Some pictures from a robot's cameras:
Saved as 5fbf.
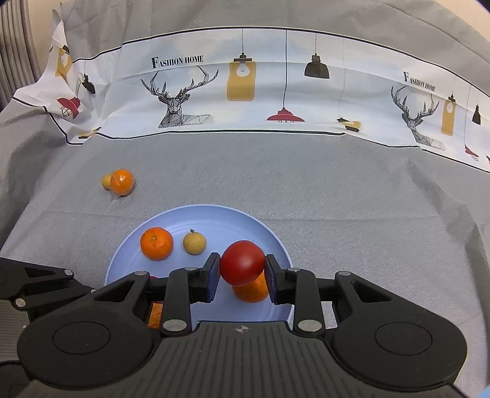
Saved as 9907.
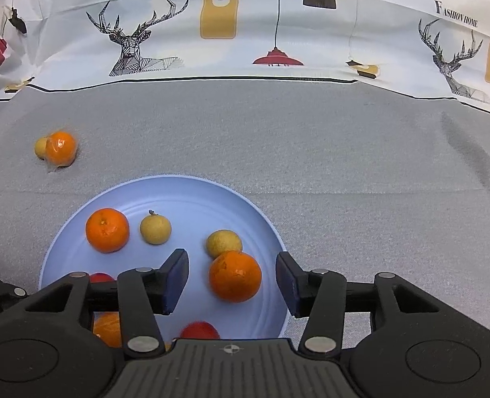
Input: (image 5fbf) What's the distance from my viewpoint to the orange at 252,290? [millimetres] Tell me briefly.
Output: Estimated at 204 mm.
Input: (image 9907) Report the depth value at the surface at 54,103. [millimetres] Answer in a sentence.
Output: The surface at 54,103 sits about 372 mm away.
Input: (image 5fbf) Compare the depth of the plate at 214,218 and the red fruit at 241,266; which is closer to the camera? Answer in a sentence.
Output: The red fruit is nearer.
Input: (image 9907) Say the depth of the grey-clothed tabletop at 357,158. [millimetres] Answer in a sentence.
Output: The grey-clothed tabletop at 357,158 sits about 321 mm away.
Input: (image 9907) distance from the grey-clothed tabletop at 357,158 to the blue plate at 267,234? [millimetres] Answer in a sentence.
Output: They're about 155 mm apart.
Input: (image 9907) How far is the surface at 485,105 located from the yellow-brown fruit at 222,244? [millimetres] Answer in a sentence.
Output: I'd say 580 mm.
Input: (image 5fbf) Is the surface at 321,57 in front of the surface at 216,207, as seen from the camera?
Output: nope
